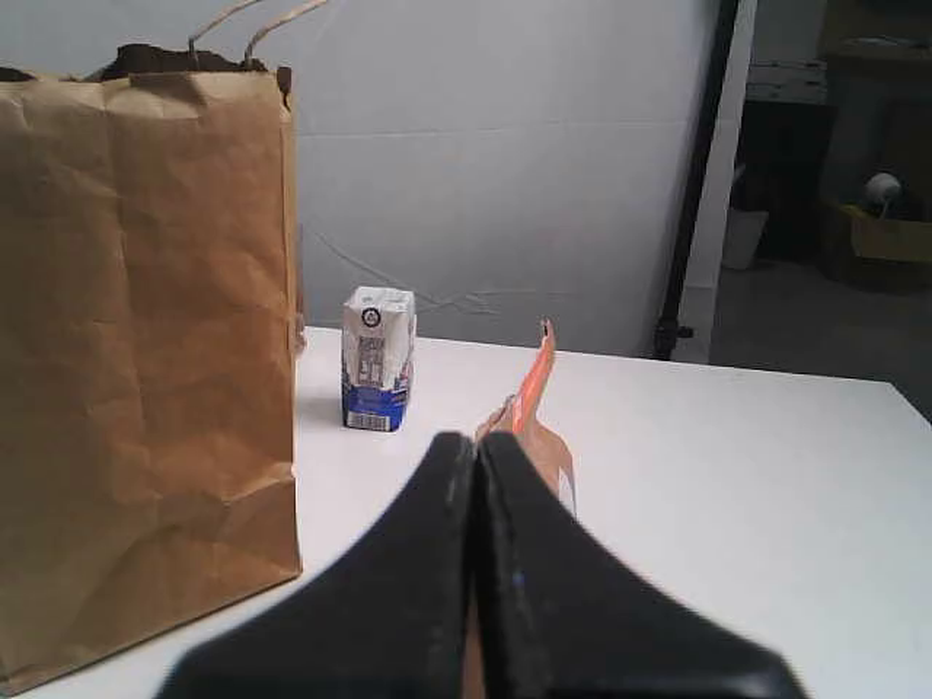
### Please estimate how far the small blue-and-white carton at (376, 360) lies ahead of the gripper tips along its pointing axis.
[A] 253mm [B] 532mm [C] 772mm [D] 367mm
D

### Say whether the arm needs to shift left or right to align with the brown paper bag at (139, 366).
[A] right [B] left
B

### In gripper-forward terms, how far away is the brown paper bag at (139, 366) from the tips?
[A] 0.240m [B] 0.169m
B

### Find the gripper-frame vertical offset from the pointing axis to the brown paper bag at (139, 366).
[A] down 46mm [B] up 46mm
A

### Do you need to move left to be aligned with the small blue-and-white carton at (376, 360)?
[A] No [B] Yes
B

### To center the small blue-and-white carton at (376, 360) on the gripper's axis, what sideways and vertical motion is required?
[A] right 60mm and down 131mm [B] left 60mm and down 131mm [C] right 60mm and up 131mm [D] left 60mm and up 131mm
B

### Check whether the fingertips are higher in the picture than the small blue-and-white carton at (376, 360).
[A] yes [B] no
B

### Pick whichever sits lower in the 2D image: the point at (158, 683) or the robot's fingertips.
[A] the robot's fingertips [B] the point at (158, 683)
B

